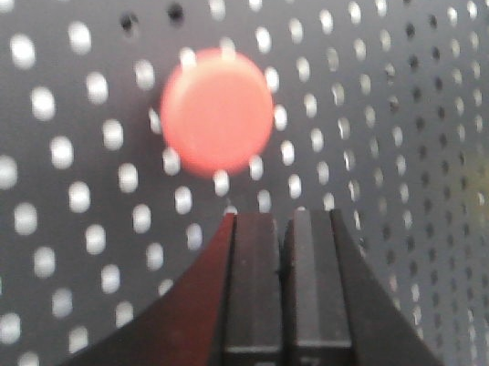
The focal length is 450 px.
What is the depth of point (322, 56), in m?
0.193
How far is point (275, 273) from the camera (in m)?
0.088
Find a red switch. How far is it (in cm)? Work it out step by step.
Pixel: (217, 106)
Opposite edges: (161, 119), (272, 104)
Size in pixels = √((272 - 161)² + (119 - 104)²) = 112 px
Real size ≈ 3.7 cm
Depth = focal length × real size / size in pixels = 450 × 3.7 / 112 = 14.9 cm
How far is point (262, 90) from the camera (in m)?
0.149
